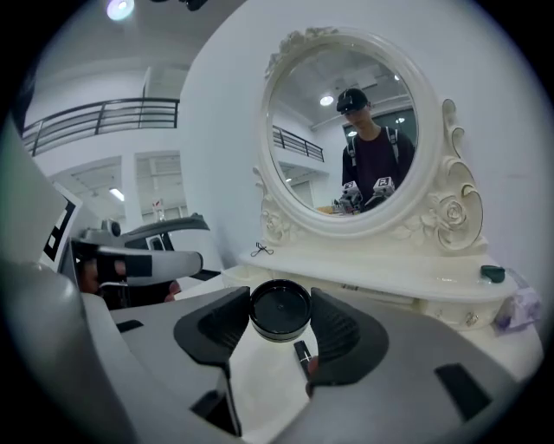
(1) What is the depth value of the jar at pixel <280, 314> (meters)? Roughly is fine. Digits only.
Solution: 0.09
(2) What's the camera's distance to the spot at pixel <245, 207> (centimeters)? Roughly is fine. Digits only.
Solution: 68
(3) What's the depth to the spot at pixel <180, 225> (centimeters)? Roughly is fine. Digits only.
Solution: 60
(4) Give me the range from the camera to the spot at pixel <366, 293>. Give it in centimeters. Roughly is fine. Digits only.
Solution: 26
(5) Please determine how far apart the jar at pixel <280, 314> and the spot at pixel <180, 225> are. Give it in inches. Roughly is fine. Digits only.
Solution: 29
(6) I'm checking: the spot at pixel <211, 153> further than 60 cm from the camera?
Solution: Yes
